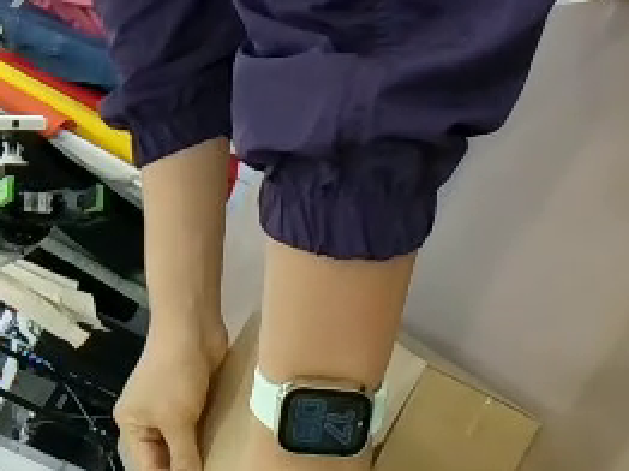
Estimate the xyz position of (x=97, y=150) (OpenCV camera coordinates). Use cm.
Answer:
(-49.9, -19.9, 196.6)

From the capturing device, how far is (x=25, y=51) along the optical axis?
1935 millimetres

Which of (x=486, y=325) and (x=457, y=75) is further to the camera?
(x=486, y=325)

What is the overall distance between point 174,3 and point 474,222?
26.6cm

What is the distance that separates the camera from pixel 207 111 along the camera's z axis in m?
0.624

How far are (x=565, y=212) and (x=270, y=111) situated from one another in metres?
0.259

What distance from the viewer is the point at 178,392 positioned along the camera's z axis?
604 mm

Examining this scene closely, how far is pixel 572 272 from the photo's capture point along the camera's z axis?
0.502 metres

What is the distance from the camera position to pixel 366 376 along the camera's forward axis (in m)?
0.383

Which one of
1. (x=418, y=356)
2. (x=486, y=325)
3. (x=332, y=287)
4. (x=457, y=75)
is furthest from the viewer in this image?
(x=486, y=325)

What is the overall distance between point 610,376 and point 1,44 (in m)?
1.835

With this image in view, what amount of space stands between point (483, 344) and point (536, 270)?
5.8cm

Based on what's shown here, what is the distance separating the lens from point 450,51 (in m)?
0.326

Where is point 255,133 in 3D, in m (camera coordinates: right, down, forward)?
(-0.024, -0.042, 0.354)

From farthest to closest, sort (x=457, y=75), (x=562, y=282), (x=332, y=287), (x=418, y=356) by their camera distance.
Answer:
(x=562, y=282) > (x=418, y=356) > (x=332, y=287) > (x=457, y=75)

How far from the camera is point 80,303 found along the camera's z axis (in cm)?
208.8

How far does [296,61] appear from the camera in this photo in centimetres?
34.0

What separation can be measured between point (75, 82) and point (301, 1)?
1756 mm

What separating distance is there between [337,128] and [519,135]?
1.066 feet

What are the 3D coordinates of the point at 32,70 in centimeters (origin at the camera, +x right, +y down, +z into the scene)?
(-65.4, -38.9, 194.1)

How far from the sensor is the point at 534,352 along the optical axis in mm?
497

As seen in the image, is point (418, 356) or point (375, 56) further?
point (418, 356)

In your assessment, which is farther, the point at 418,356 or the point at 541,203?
the point at 541,203
